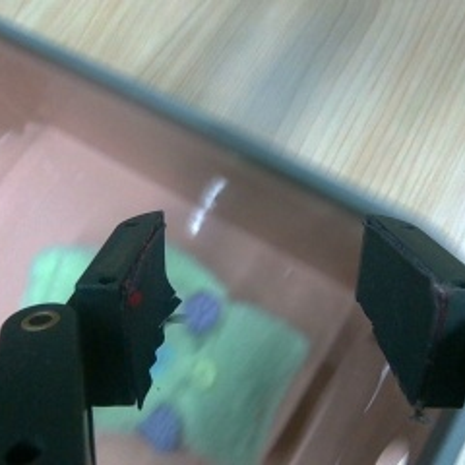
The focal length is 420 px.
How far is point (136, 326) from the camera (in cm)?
8.1
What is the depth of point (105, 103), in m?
0.169
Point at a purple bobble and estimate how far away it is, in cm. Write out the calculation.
Location: (159, 429)
Edge pixels: (151, 443), (177, 417)
Span in pixels = √((177 − 151)² + (443 − 417)²) = 37 px
Actual span ≈ 1.3 cm
Depth = focal length × actual span / span in pixels = 420 × 1.3 / 37 = 14.8 cm
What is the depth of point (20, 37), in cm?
16.4
